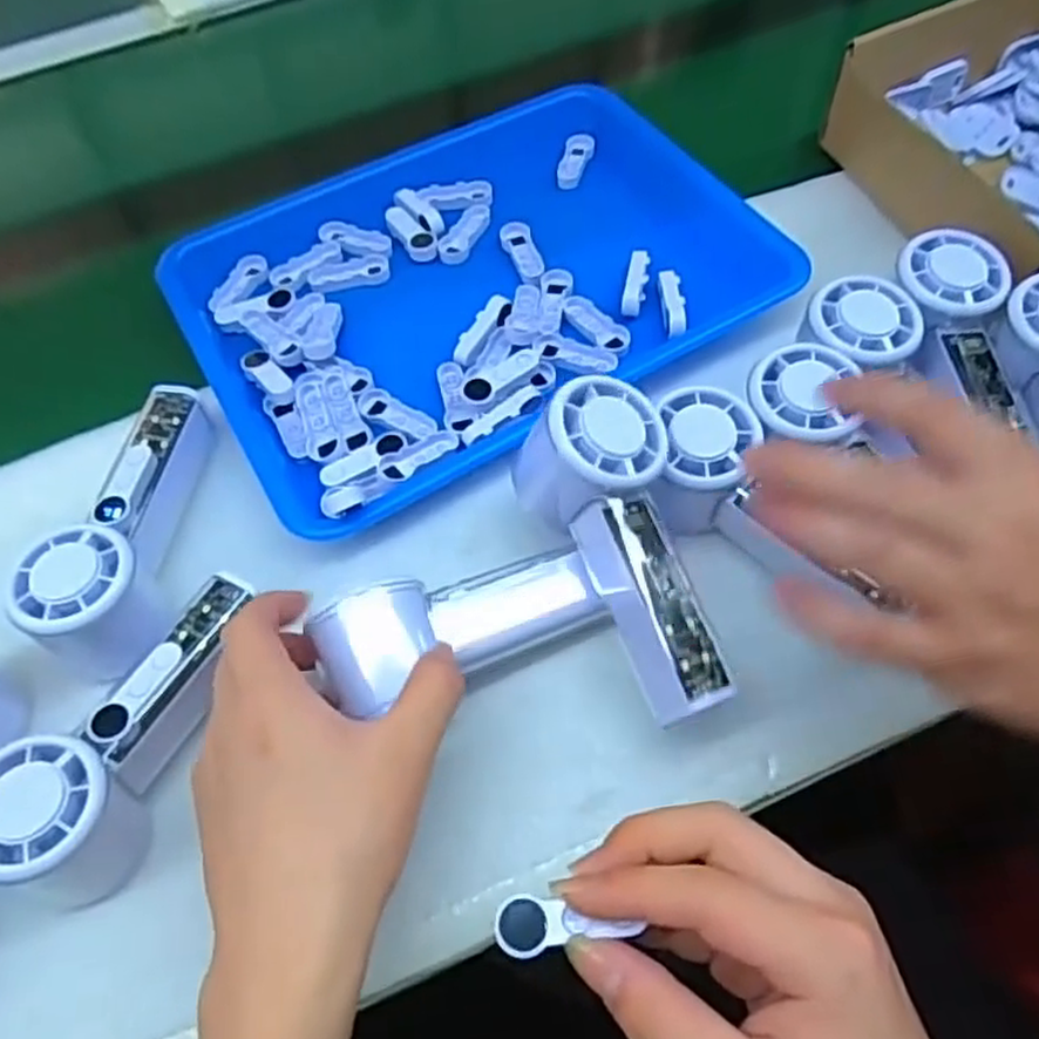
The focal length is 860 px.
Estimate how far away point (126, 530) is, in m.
0.412
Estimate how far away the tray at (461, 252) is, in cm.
54.2
